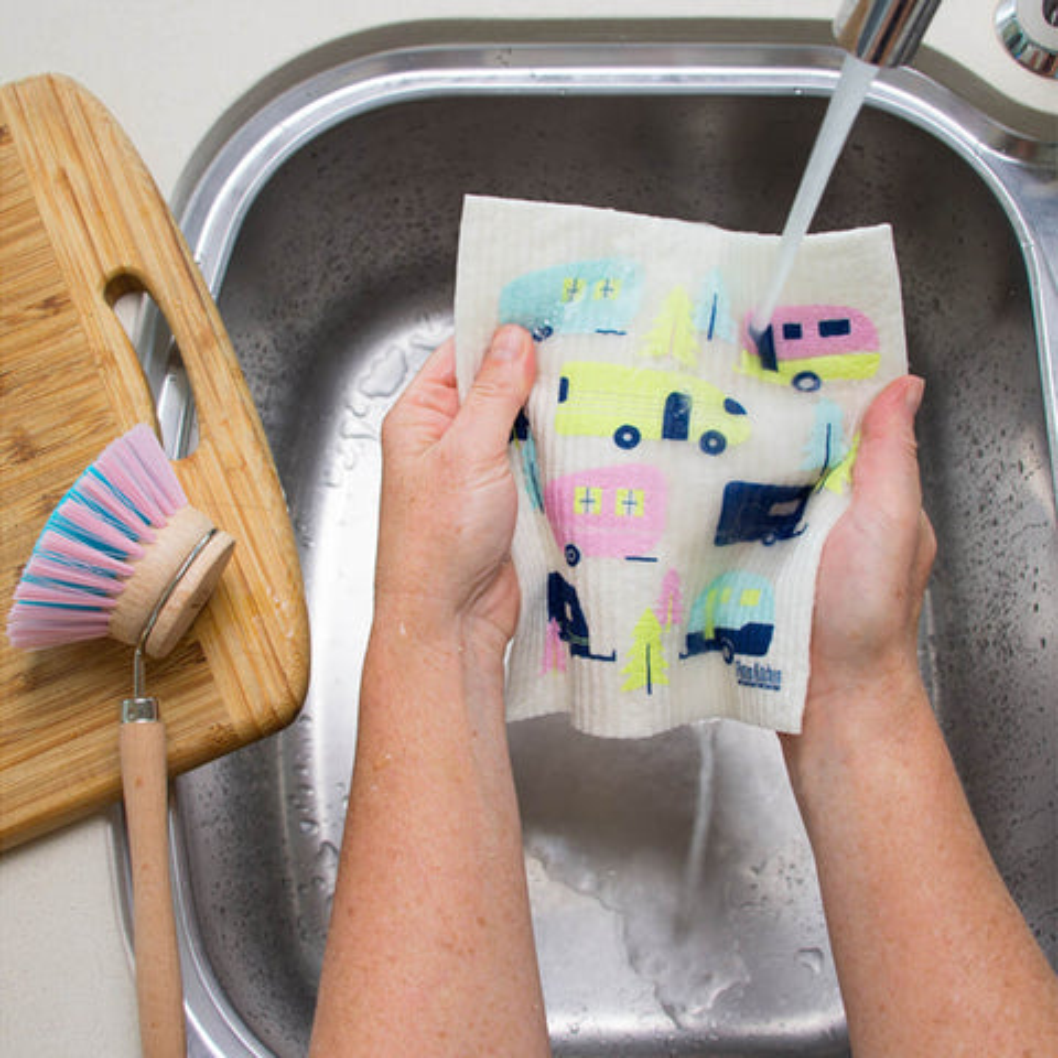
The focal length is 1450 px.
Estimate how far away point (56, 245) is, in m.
0.587
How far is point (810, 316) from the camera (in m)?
0.579
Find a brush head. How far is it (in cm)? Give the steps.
Pixel: (117, 556)
Edges: (34, 649), (177, 479)
Size in pixels = sqrt((177 - 34)**2 + (649 - 479)**2) = 222 px
Physical size ~ 8.1 cm
Distance = focal length * physical size / size in pixels = 1450 * 8.1 / 222 = 52.9 cm
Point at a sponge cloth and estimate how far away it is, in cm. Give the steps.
Pixel: (673, 452)
Edges: (668, 726), (677, 223)
Size in pixels = sqrt((677 - 668)**2 + (726 - 223)**2) = 503 px
Physical size ~ 20.0 cm
Distance = focal length * physical size / size in pixels = 1450 * 20.0 / 503 = 57.7 cm
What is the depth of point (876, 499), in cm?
57.0
